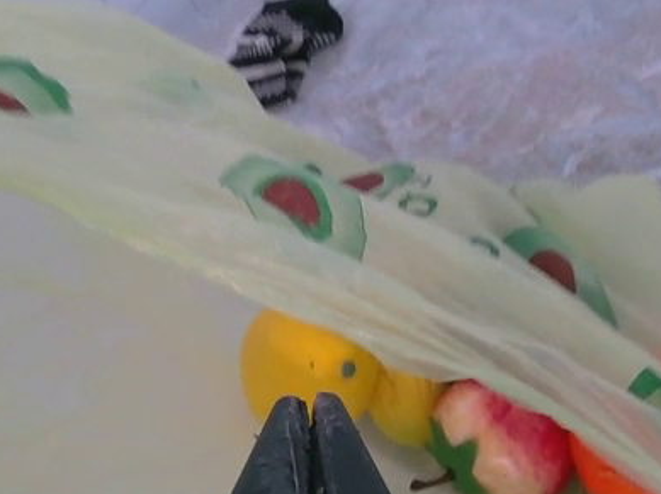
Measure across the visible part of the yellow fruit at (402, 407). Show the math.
Actual size ≈ 2.7 cm
Endpoints: (372, 399), (431, 416)
Size in pixels = √((431 - 372)² + (416 - 399)²) = 61 px
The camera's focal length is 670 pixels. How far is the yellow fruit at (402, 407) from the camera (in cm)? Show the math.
Distance from the camera = focal length · actual size / size in pixels = 670 · 2.7 / 61 = 29.7 cm
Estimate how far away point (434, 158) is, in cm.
44.4
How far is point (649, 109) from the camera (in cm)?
40.2
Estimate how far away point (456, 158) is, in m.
0.438
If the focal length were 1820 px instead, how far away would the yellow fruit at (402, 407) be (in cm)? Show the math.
Distance from the camera = focal length · actual size / size in pixels = 1820 · 2.7 / 61 = 80.6 cm
